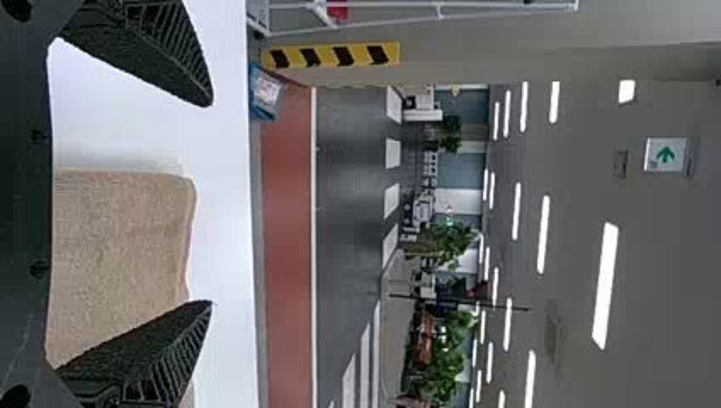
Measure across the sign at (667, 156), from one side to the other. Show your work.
Actual span ≈ 23.0 cm
Edge pixels: (667, 138), (667, 172)
Span in the image = 172 - 138 = 34 px
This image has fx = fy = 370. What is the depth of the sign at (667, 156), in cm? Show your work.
Depth = focal length * actual span / span in the image = 370 * 23.0 / 34 = 250.3 cm
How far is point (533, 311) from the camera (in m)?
6.40
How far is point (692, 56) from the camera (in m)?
1.79
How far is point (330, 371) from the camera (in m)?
4.00
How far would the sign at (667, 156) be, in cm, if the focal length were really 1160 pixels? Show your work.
Depth = focal length * actual span / span in the image = 1160 * 23.0 / 34 = 784.7 cm
